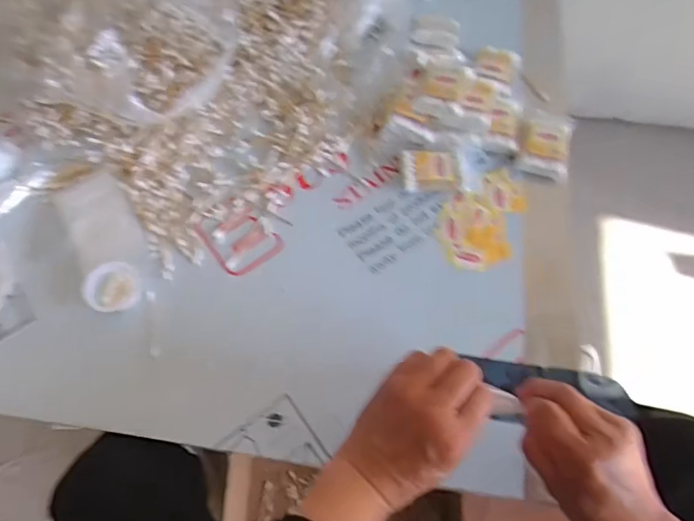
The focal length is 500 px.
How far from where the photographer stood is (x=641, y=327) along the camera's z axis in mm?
1379

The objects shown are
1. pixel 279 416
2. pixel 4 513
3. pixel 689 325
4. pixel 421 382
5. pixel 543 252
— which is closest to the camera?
pixel 421 382

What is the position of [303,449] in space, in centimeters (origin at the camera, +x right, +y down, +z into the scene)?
(-4.1, 17.8, 46.7)

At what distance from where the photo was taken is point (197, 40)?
0.622 metres

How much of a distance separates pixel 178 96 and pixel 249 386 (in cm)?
35.6

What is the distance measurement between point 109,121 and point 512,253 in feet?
1.635

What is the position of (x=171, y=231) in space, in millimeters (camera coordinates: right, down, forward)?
(-197, -32, 557)

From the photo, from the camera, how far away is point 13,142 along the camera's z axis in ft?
1.995

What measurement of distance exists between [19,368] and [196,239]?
0.215 metres

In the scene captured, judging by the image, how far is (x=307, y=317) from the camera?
539mm

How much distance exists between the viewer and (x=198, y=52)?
626 mm

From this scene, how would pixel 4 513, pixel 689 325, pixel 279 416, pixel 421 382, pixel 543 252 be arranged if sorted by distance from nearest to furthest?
pixel 421 382 → pixel 279 416 → pixel 543 252 → pixel 4 513 → pixel 689 325

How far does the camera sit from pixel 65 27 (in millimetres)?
599

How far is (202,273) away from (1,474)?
64.4 centimetres

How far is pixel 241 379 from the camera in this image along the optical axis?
0.519 metres

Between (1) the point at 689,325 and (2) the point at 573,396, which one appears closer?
(2) the point at 573,396

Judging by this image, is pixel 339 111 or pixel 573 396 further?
pixel 339 111

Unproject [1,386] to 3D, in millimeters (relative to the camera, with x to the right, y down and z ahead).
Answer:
(-338, 123, 483)

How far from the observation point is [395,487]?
1.120ft

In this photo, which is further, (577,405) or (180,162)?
(180,162)

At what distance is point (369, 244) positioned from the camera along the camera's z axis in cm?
56.3

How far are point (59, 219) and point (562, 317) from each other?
0.562 m

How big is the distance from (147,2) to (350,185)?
34.1 cm
